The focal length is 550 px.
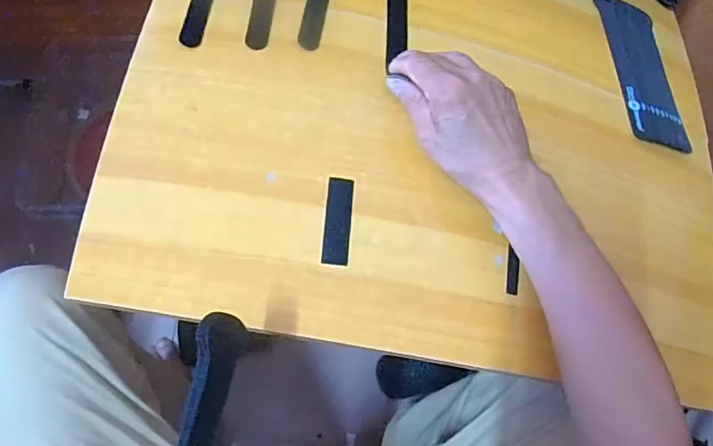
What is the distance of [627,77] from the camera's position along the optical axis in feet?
1.816

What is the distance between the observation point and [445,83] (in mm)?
396

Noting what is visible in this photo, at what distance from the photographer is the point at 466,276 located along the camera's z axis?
1.394ft

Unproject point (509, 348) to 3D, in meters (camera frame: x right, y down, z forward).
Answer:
(0.120, 0.092, 0.410)

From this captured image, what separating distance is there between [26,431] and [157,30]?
0.356 meters

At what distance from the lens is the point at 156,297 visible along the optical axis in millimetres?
366

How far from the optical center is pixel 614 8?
0.592m

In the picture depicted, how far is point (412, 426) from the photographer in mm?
678

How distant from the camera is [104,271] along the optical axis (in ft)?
1.205

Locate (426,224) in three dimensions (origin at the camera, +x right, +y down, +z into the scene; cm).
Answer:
(5.5, 0.0, 43.3)

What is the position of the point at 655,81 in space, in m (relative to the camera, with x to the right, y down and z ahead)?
(0.347, -0.180, 0.560)

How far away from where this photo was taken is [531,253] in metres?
0.384

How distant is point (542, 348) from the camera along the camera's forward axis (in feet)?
1.363
